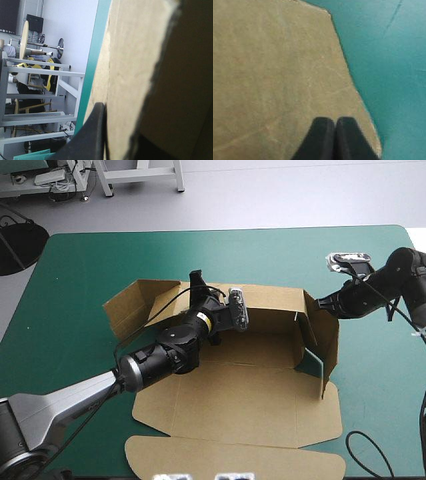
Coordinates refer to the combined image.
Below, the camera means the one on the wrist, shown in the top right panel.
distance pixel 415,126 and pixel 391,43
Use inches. Best guess: 2.3 in.
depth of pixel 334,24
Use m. Around 0.269 m.
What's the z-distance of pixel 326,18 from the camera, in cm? Depth: 26.0 cm.
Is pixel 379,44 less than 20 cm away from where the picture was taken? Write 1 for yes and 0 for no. 0
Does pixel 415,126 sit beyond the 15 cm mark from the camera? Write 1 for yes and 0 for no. 1
